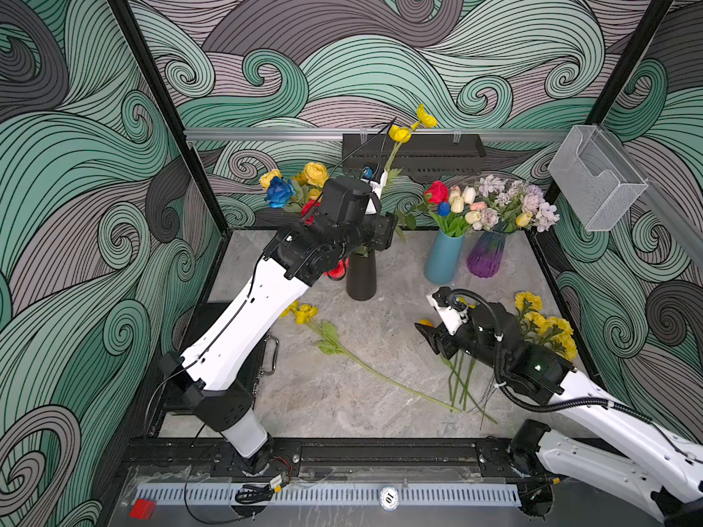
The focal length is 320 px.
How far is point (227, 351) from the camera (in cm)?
41.4
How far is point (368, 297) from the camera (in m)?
1.029
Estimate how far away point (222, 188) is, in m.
1.139
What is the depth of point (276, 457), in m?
0.743
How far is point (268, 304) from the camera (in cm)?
42.4
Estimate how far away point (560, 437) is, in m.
0.622
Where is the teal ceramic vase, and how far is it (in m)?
(443, 254), 0.966 m
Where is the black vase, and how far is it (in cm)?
(361, 280), 101.2 cm
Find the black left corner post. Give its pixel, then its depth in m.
(201, 183), 1.087 m
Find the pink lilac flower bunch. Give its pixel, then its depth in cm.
(510, 204), 90.6 cm
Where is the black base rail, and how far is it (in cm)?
(501, 454), 75.0 cm
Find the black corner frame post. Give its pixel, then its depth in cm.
(545, 204), 88.0 cm
